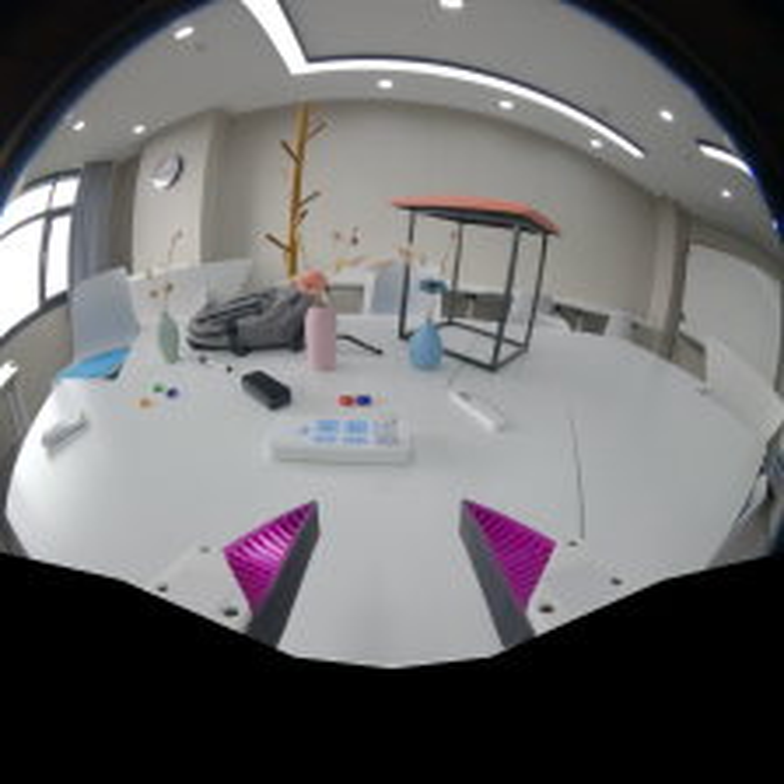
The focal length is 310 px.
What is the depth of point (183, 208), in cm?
198.1
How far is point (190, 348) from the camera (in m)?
0.82
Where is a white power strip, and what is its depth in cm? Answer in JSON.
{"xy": [323, 439], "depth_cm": 44.2}
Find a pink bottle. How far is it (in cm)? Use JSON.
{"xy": [320, 323], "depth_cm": 68.3}
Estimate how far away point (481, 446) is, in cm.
50.3
